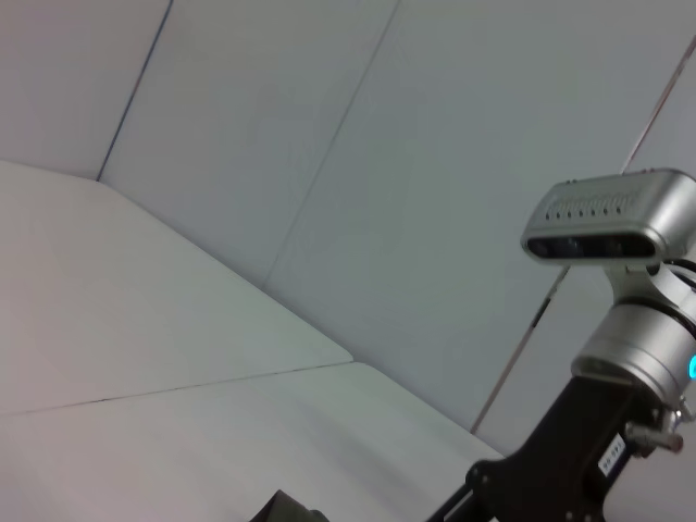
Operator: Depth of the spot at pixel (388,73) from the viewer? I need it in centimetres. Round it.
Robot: It's 94 cm away.
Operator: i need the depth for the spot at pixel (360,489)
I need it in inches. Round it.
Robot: I'd say 23 in.
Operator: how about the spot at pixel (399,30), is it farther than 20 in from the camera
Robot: yes
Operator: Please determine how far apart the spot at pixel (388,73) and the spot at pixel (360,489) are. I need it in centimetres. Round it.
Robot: The distance is about 59 cm.
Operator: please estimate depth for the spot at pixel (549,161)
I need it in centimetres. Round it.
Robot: About 83 cm.
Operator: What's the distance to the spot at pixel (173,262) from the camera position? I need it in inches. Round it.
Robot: Roughly 37 in from the viewpoint.
